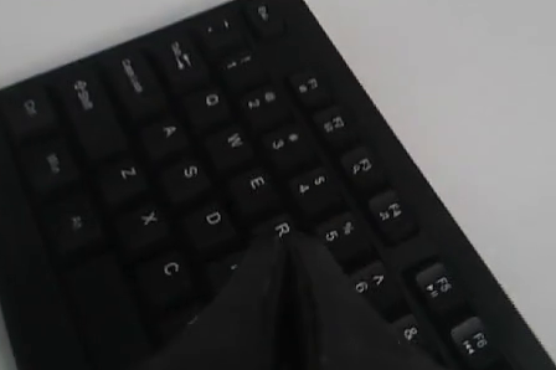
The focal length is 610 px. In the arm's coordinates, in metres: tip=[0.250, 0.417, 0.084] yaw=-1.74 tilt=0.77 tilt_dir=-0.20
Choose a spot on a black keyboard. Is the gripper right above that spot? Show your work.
Black keyboard: pixel (132, 165)
Going straight down, the gripper lands at: (268, 352)
Gap right in the picture: about -0.049 m
Gap up in the picture: about 0.060 m
Picture right, in the arm's axes = (cos(yaw), sin(yaw)) = (cos(-1.74), sin(-1.74)) = (-0.168, -0.986)
Picture up, in the arm's axes = (-sin(yaw), cos(yaw)) = (0.986, -0.168)
Move = gap right * picture right + gap up * picture up = -0.049 * (-0.168, -0.986) + 0.060 * (0.986, -0.168) = (0.067, 0.038) m
Goal = tip + move = (0.250, 0.417) + (0.067, 0.038) = (0.317, 0.455) m
Distance to move = sqrt(0.067^2 + 0.038^2) = 0.077 m
Lined up (within 0.02 m)? 0.077 >= 0.02, so no
